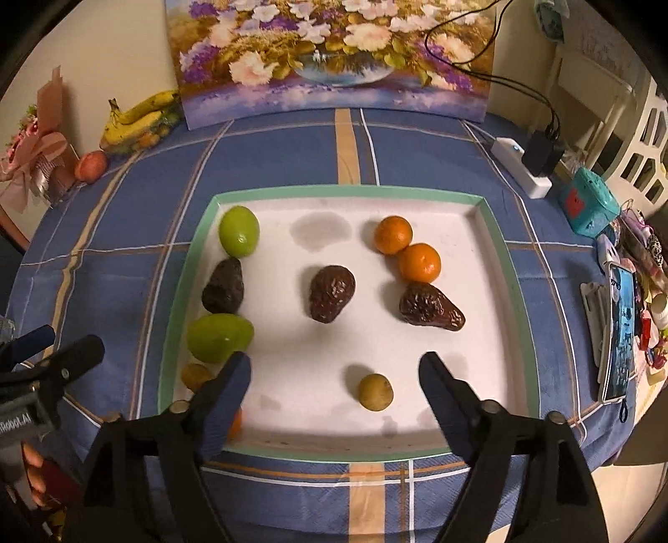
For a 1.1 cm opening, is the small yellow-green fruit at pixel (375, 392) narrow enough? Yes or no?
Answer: No.
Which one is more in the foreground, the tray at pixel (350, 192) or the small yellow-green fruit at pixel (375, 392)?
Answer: The small yellow-green fruit.
